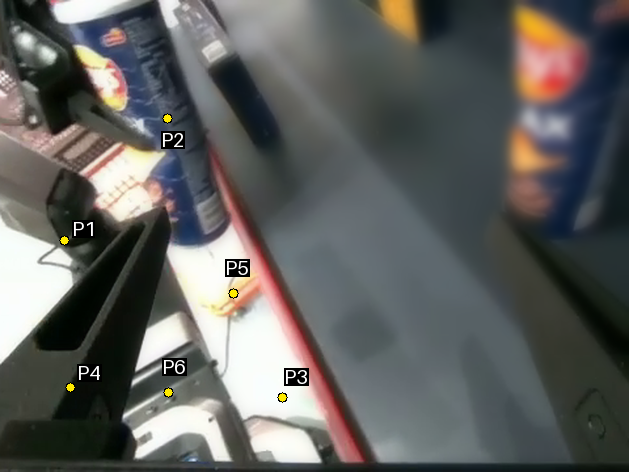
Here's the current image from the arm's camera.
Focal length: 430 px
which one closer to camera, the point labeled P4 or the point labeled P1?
the point labeled P4
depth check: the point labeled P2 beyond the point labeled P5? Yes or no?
no
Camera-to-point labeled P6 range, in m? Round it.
about 0.53 metres
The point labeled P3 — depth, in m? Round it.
about 1.24 metres
